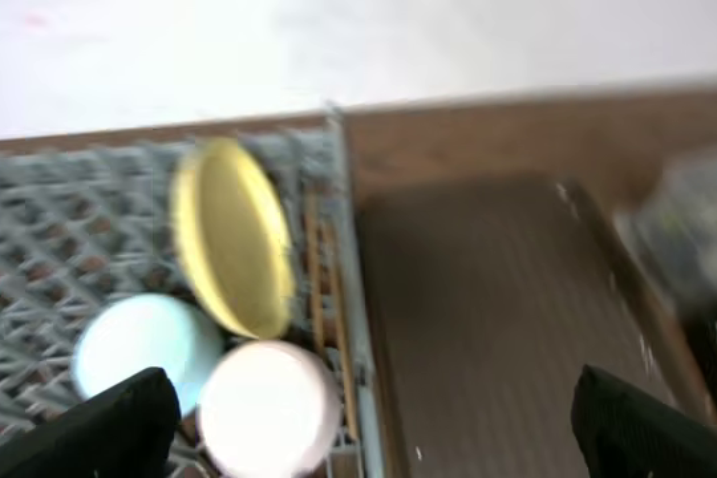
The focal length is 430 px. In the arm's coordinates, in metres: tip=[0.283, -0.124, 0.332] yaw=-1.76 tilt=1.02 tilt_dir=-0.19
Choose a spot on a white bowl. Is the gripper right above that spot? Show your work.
White bowl: at (270, 406)
Going straight down, the gripper lands: below the picture
Error right in the picture ≈ -0.071 m
Error up in the picture ≈ 0.045 m
Picture right, in the arm's axes = (cos(yaw), sin(yaw)) = (cos(-1.76), sin(-1.76)) = (-0.188, -0.982)
Picture up, in the arm's axes = (-sin(yaw), cos(yaw)) = (0.982, -0.188)
Move = error right · picture right + error up · picture up = -0.071 · (-0.188, -0.982) + 0.045 · (0.982, -0.188) = (0.058, 0.061) m
Goal = tip + move = (0.283, -0.124) + (0.058, 0.061) = (0.341, -0.063) m
Distance to move = √(0.058² + 0.061²) = 0.084 m
Lined up (within 0.02 m)? 0.084 ≥ 0.02, so no
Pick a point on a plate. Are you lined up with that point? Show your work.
Plate: at (234, 239)
Going straight down, the gripper lands: below the picture
Error right in the picture ≈ -0.124 m
Error up in the picture ≈ 0.196 m
Picture right, in the arm's axes = (cos(yaw), sin(yaw)) = (cos(-1.76), sin(-1.76)) = (-0.188, -0.982)
Picture up, in the arm's axes = (-sin(yaw), cos(yaw)) = (0.982, -0.188)
Move = error right · picture right + error up · picture up = -0.124 · (-0.188, -0.982) + 0.196 · (0.982, -0.188) = (0.216, 0.085) m
Goal = tip + move = (0.283, -0.124) + (0.216, 0.085) = (0.499, -0.039) m
Distance to move = √(0.216² + 0.085²) = 0.232 m
Lined up (within 0.02 m)? 0.232 ≥ 0.02, so no
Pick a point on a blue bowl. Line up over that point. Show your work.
Blue bowl: at (140, 352)
Going straight down, the gripper lands: below the picture
Error right in the picture ≈ -0.182 m
Error up in the picture ≈ 0.085 m
Picture right, in the arm's axes = (cos(yaw), sin(yaw)) = (cos(-1.76), sin(-1.76)) = (-0.188, -0.982)
Picture up, in the arm's axes = (-sin(yaw), cos(yaw)) = (0.982, -0.188)
Move = error right · picture right + error up · picture up = -0.182 · (-0.188, -0.982) + 0.085 · (0.982, -0.188) = (0.118, 0.163) m
Goal = tip + move = (0.283, -0.124) + (0.118, 0.163) = (0.401, 0.039) m
Distance to move = √(0.118² + 0.163²) = 0.201 m
Lined up already (within 0.02 m)? 0.201 ≥ 0.02, so no
